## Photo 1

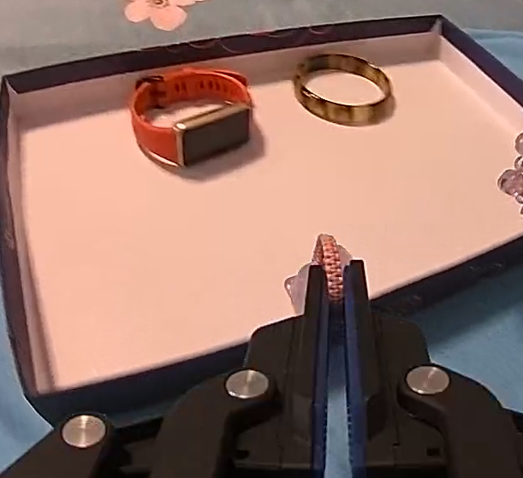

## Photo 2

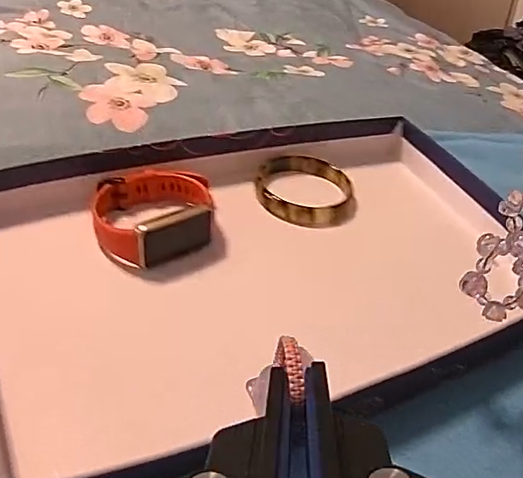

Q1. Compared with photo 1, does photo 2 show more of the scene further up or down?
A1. up

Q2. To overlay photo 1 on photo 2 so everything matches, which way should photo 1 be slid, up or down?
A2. down

